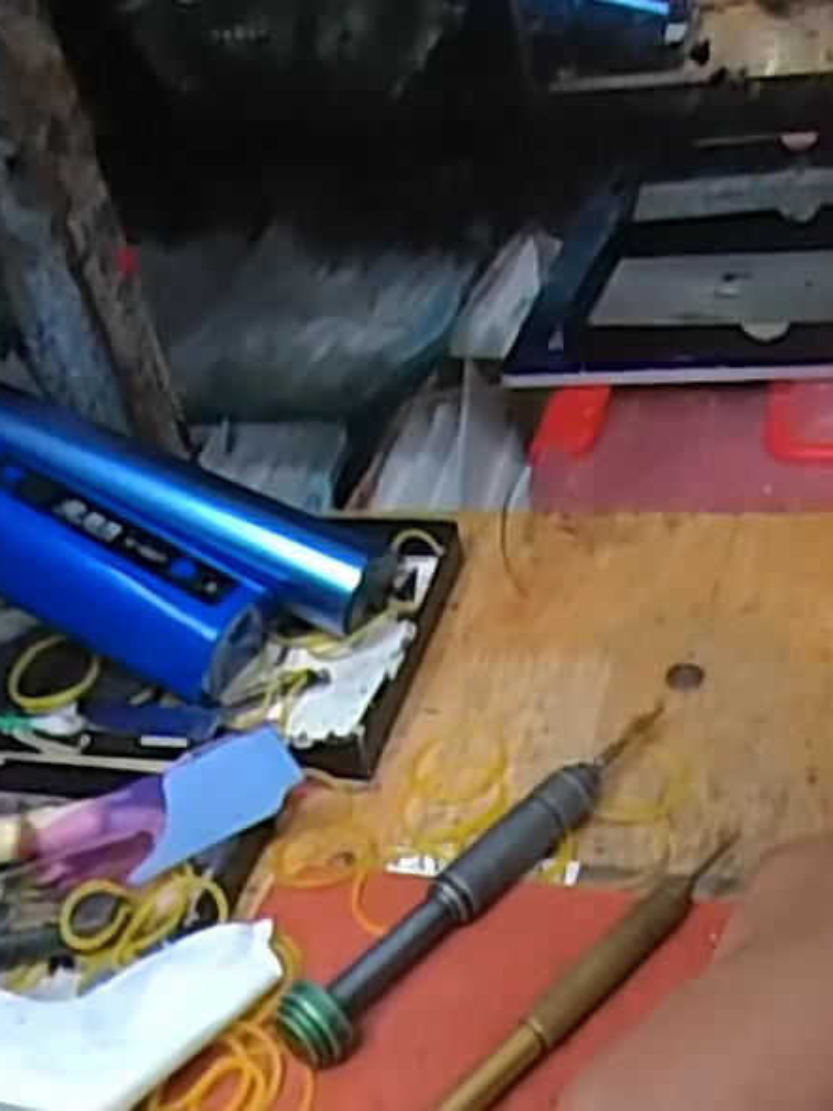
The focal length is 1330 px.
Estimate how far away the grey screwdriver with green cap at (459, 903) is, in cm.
31.5
